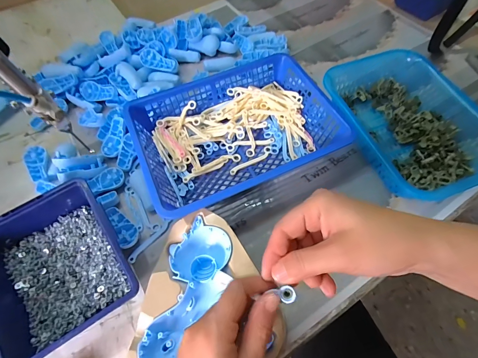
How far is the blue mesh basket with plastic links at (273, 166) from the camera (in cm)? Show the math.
Opposite edges: (141, 165), (331, 102)
Actual size ≈ 31.6 cm
Apparent size = √((331 − 141)² + (165 − 102)²) = 200 px
Focal length ≈ 270 px
Depth = focal length × actual size / apparent size = 270 × 31.6 / 200 = 42.7 cm
